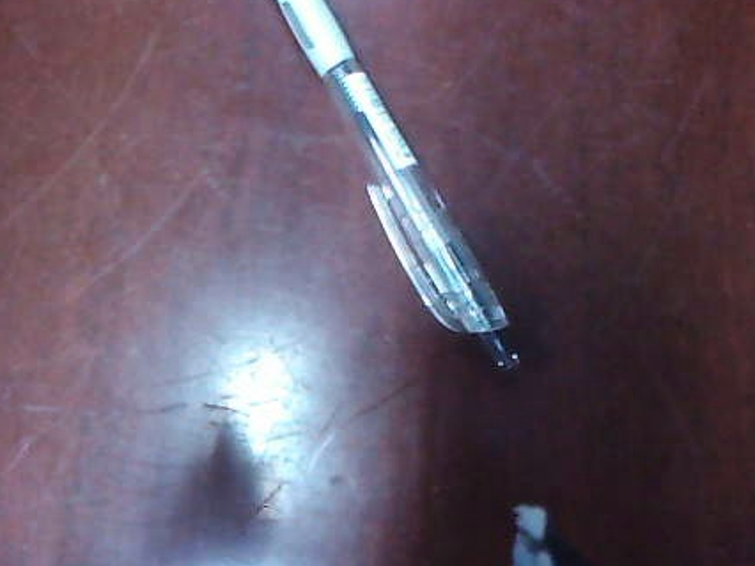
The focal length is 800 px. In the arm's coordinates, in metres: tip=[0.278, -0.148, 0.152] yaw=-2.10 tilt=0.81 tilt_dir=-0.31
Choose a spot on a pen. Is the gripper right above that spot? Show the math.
Pen: pixel (431, 247)
Going straight down, the gripper lands at: (332, 481)
Error right in the image ≈ 0.025 m
Error up in the image ≈ 0.056 m
Image right, in the arm's axes = (cos(yaw), sin(yaw)) = (cos(-2.10), sin(-2.10)) = (-0.505, -0.863)
Image up, in the arm's axes = (-sin(yaw), cos(yaw)) = (0.863, -0.505)
Move = error right × image right + error up × image up = 0.025 × (-0.505, -0.863) + 0.056 × (0.863, -0.505) = (0.036, -0.050) m
Goal = tip + move = (0.278, -0.148) + (0.036, -0.050) = (0.314, -0.198) m
Distance to move = √(0.036² + (-0.050)²) = 0.062 m
Lined up (within 0.02 m)? 0.062 ≥ 0.02, so no
